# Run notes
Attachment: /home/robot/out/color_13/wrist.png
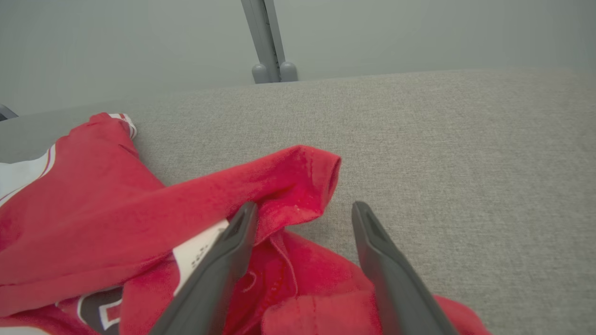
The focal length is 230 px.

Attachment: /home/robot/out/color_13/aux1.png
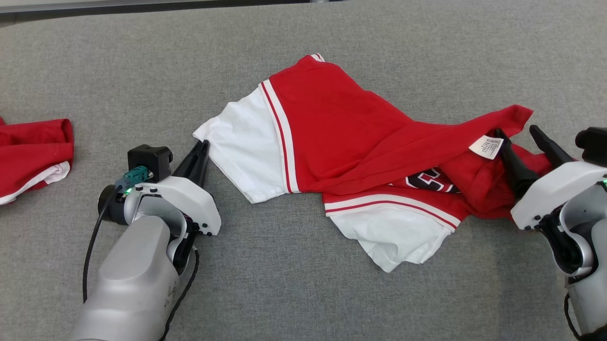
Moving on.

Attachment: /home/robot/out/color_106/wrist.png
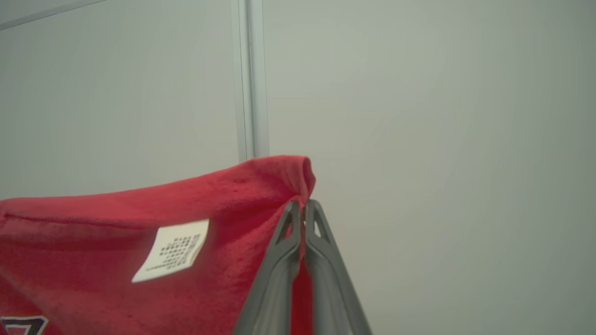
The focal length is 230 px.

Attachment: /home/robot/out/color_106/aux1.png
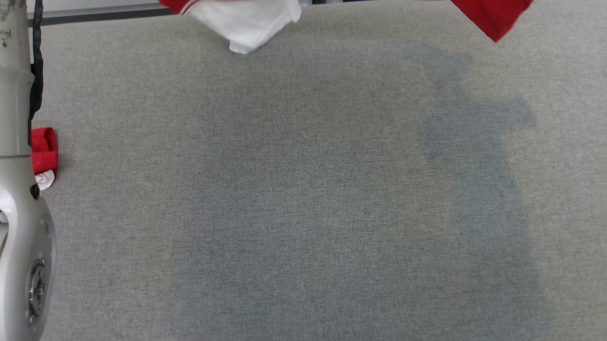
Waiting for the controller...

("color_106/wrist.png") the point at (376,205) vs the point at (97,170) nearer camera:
point at (376,205)
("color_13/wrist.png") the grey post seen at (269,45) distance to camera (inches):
22
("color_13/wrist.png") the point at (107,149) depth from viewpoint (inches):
8
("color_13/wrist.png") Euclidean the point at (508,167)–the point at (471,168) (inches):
1
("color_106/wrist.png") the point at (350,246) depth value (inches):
19
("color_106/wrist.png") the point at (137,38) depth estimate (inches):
24
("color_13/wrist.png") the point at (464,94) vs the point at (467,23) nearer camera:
point at (464,94)
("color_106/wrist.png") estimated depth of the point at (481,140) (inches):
17
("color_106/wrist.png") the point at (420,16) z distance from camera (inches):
19
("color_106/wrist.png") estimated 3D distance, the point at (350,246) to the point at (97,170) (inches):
27
